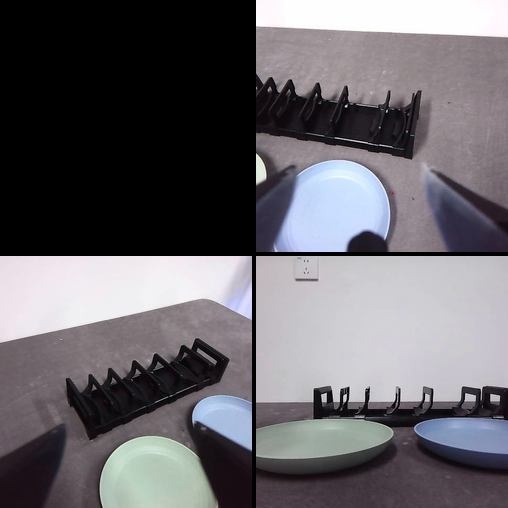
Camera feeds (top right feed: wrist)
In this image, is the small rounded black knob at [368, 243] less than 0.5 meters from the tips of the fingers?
yep
